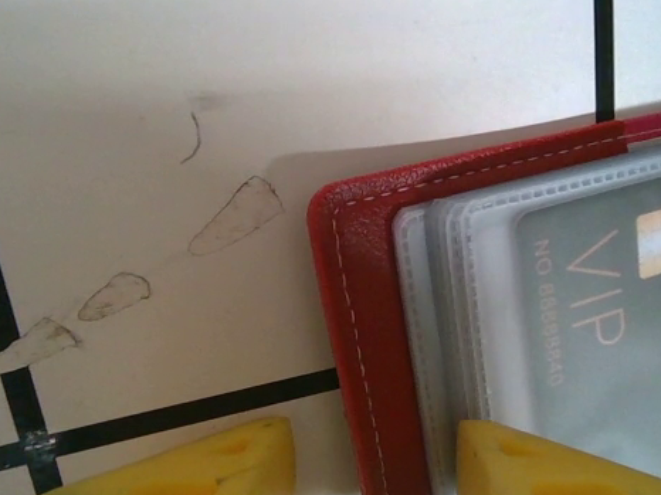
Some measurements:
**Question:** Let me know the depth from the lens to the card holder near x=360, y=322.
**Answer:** ~0.084 meters

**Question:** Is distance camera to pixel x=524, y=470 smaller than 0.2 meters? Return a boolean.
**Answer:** true

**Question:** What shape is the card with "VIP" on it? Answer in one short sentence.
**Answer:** It looks rectangular with rounded corners.

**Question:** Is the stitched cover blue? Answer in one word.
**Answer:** Red

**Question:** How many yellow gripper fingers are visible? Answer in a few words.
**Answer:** Two yellow fingers

